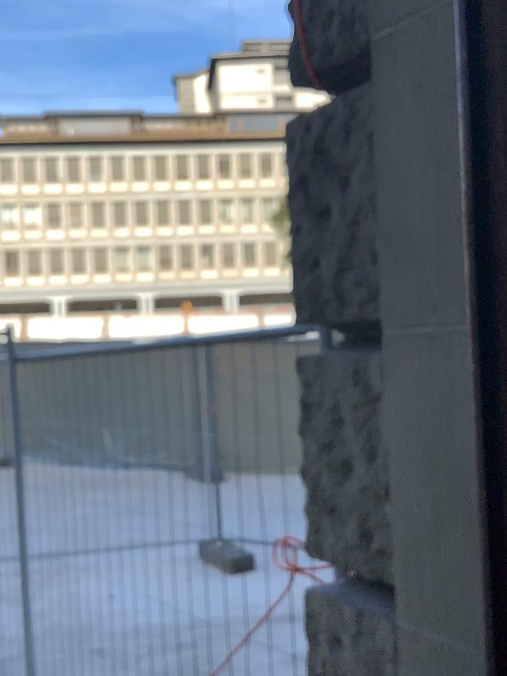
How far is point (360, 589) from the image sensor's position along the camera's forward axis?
1678 millimetres

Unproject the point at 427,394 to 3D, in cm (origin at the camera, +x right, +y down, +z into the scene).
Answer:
(29, 9, 141)

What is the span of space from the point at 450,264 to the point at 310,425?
0.61 metres

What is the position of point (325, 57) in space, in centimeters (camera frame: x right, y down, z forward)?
(14, -56, 171)

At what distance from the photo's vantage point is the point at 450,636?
1.34m

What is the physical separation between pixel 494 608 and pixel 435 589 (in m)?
0.40

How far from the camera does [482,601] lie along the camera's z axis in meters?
1.02

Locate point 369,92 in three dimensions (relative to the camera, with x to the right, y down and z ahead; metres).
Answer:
(0.20, -0.43, 1.50)

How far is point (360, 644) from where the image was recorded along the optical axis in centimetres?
166

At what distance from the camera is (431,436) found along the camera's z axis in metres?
1.40

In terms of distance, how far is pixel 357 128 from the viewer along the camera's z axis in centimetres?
154

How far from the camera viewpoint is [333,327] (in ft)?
5.65

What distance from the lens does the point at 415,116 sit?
1.40m

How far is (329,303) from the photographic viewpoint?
1728 mm
